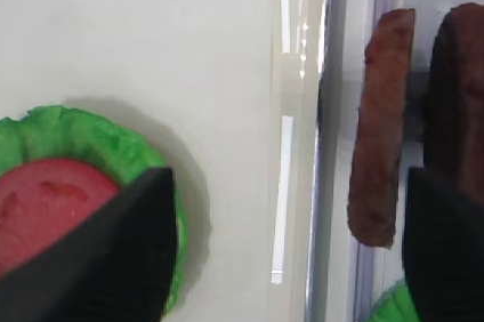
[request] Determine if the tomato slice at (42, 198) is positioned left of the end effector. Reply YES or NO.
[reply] YES.
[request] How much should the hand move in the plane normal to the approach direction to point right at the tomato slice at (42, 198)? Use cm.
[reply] It's 11.0 centimeters to the left and 7.0 centimeters down.
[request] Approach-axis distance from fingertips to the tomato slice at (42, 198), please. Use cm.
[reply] Roughly 11.2 centimeters ahead of the tips.
